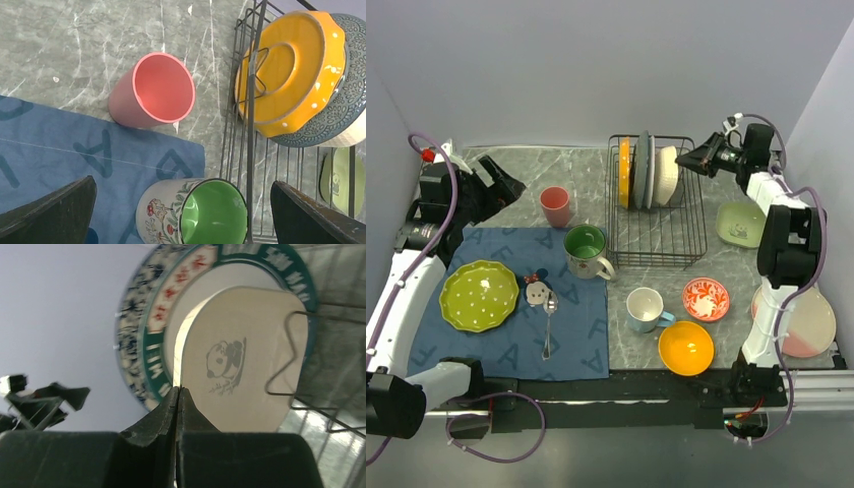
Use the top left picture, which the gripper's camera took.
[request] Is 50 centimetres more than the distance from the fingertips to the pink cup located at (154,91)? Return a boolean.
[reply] True
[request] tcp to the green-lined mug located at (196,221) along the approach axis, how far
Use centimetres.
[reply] I'd say 12.3 centimetres.
